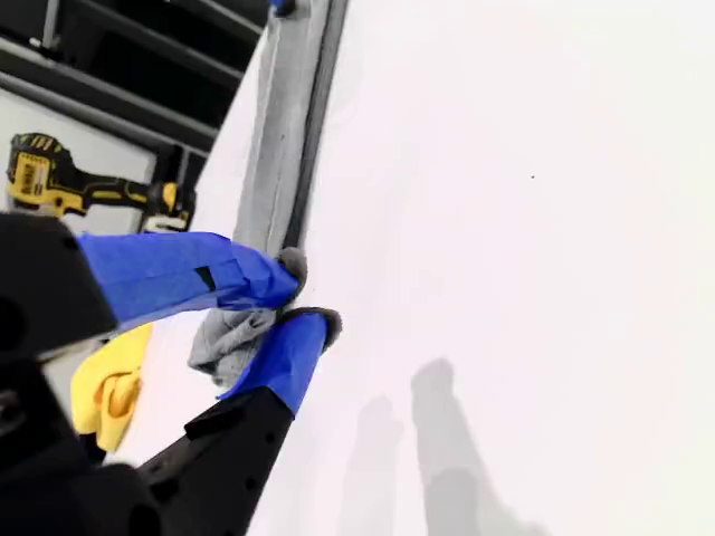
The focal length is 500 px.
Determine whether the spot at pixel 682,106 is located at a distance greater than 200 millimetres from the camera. no
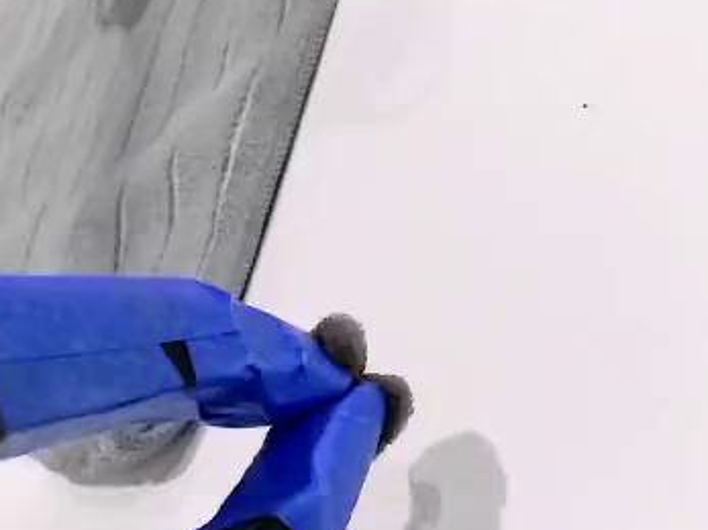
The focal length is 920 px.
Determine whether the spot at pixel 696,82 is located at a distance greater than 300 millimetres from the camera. no
